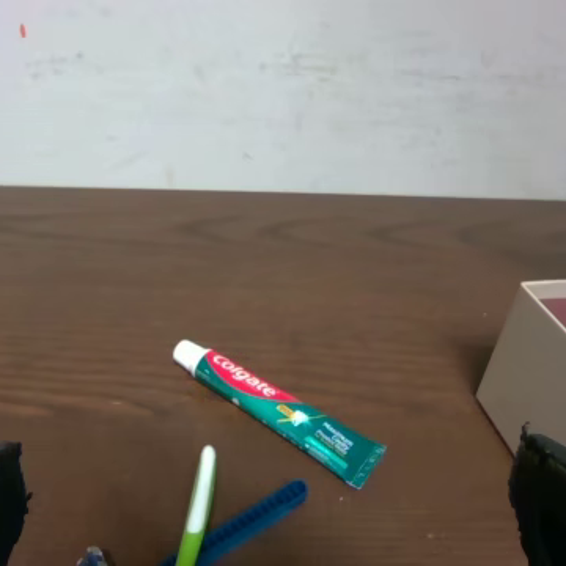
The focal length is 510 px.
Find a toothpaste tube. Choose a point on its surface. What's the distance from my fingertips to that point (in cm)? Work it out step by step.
Where the fingertips would meet: at (253, 464), depth ≈ 9.5 cm
Toothpaste tube: at (323, 437), depth ≈ 28.9 cm
Ahead = object depth − fingertip depth = 28.9 − 9.5 = 19.4 cm
Right of the fingertips ≈ 3.8 cm
Down from the fingertips ≈ 5.3 cm
Distance = √(ahead² + right² + down²) = √(19.4² + 3.8² + 5.3²) = 20.5 cm
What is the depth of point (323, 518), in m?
0.26
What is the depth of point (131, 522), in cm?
25.4
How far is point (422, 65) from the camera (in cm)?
54.0
